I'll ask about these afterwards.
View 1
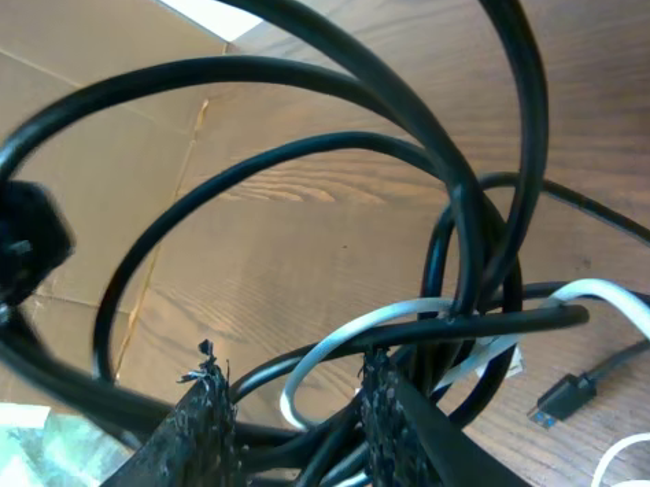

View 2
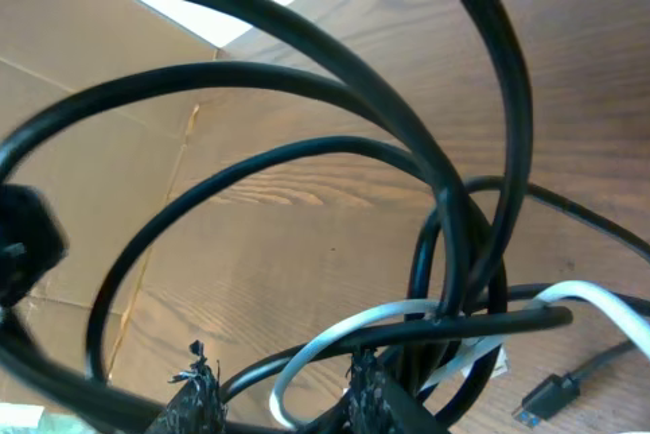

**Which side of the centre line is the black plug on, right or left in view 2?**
right

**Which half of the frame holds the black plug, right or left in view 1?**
right

